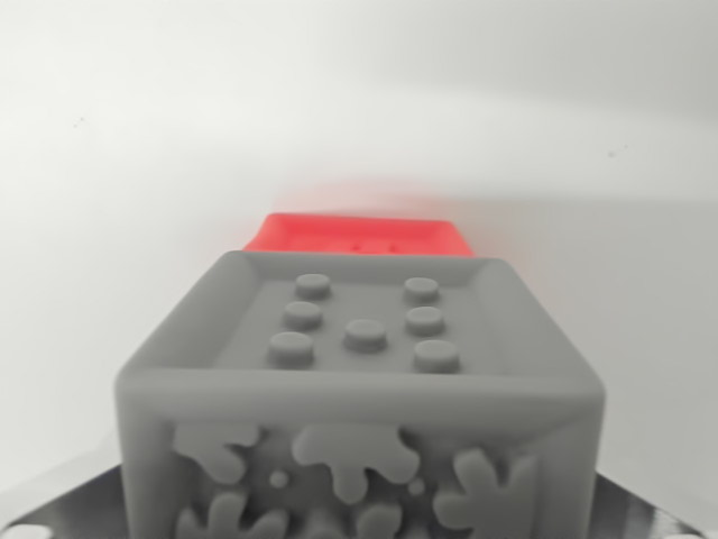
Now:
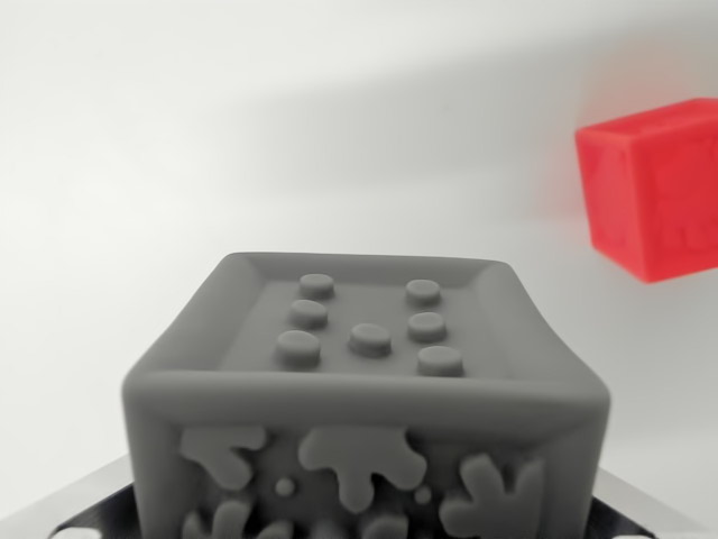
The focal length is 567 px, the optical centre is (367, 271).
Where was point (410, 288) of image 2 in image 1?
moved
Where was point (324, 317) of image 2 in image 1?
moved
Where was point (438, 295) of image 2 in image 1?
moved
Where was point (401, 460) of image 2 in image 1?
moved
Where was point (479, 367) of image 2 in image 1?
moved
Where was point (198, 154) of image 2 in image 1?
out of view
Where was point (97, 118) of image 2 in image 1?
out of view
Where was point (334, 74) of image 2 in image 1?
out of view
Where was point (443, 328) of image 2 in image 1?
moved
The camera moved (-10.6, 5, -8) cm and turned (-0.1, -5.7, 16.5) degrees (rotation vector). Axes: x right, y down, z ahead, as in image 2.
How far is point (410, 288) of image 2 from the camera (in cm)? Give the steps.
Match in image 1: it moved, so can't triangulate
Depth ≈ 9.6 cm
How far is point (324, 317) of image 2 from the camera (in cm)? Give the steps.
Match in image 1: it moved, so can't triangulate
Depth ≈ 8.7 cm
